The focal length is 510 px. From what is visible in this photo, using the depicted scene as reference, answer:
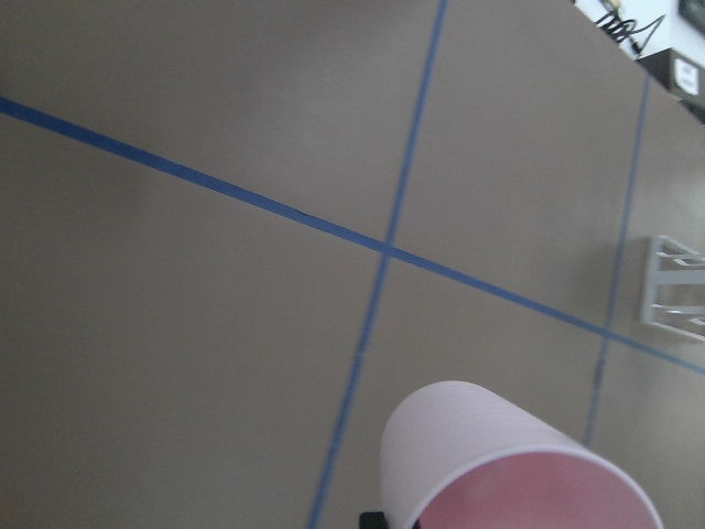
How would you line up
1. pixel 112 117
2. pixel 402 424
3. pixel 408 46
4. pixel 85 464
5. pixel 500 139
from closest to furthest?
pixel 402 424 → pixel 85 464 → pixel 112 117 → pixel 408 46 → pixel 500 139

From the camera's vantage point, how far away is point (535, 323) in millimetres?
547

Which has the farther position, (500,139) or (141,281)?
(500,139)

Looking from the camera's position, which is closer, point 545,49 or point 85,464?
point 85,464

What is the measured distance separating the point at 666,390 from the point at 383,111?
0.51m

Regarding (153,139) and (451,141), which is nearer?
(153,139)

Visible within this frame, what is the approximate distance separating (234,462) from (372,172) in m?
0.27

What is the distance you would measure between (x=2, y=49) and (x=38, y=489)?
285 mm

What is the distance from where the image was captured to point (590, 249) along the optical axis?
0.60 m

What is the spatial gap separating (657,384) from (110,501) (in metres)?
0.62

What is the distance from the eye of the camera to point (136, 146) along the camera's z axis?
14.47 inches

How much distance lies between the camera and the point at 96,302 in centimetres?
34.6

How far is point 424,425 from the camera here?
0.18 metres

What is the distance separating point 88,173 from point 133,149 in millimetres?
35

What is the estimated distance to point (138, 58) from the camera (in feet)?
1.23

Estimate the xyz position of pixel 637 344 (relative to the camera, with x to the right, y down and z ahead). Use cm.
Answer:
(35.0, 9.5, 63.0)

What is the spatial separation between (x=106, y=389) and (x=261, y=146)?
21.4cm

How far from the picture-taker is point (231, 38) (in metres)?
0.41

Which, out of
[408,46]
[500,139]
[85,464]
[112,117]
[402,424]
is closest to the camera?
[402,424]

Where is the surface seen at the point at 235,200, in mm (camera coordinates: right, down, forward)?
(-92, -53, 399)

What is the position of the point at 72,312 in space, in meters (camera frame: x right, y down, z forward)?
(-0.186, 0.030, 0.339)

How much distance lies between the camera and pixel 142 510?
0.35 metres

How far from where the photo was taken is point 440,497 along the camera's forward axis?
19.5cm
